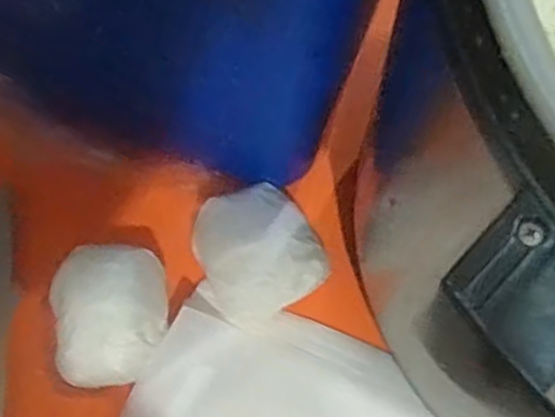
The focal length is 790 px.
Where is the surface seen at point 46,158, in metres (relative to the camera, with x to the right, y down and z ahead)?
(-0.164, -0.035, 0.559)

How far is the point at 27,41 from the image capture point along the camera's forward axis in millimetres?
520

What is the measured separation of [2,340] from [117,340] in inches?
3.71

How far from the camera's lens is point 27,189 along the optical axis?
1.838 ft

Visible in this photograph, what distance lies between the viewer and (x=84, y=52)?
0.535 m

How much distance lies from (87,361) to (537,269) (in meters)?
0.336

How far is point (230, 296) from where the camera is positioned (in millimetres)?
522

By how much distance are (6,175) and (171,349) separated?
0.175m

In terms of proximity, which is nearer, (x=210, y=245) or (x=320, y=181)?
(x=210, y=245)

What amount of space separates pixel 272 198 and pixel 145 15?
0.491 feet

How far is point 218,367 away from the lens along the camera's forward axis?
51.6 cm

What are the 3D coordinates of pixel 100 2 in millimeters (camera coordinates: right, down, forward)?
(-117, -135, 519)

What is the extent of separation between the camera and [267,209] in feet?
1.778

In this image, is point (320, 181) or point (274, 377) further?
point (320, 181)

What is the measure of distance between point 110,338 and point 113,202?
0.369 feet

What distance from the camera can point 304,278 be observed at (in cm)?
52.2

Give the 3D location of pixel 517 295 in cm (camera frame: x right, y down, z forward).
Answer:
(7.0, 2.5, 23.2)

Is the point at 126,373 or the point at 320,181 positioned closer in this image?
the point at 126,373

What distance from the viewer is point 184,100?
1.839 ft

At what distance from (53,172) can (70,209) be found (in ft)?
0.094

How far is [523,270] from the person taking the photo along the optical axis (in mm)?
235
